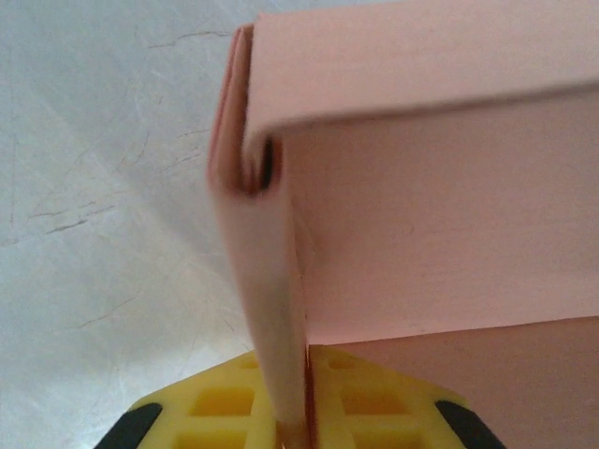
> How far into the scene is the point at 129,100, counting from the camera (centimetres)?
Approx. 10.1cm
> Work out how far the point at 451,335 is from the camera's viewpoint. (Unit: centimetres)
Approx. 13.1cm
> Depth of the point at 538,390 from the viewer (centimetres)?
Approx. 12.7cm
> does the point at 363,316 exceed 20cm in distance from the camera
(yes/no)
No
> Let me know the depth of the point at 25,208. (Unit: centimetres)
Approx. 9.5cm
